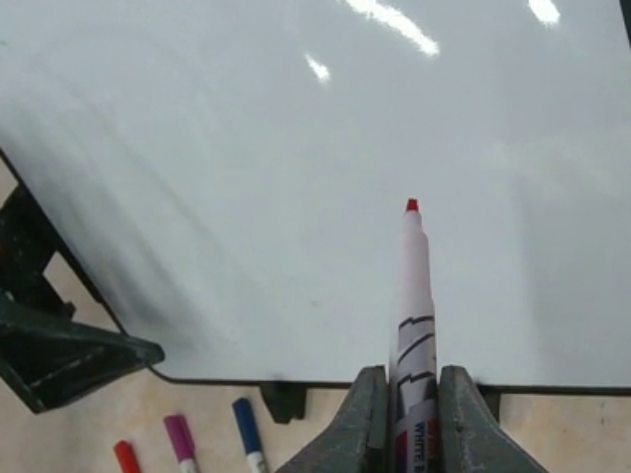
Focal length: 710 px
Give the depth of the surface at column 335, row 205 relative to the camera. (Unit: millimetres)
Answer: Roughly 371 mm
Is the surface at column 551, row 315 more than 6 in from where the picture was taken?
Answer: Yep
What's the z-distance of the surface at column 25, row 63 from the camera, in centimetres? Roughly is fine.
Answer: Roughly 44 cm
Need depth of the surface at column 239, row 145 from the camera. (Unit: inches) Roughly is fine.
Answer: Roughly 15 in
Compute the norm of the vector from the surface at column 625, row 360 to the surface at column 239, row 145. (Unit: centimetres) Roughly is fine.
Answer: Roughly 22 cm
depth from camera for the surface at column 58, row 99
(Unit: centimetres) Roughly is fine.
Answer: Roughly 44 cm
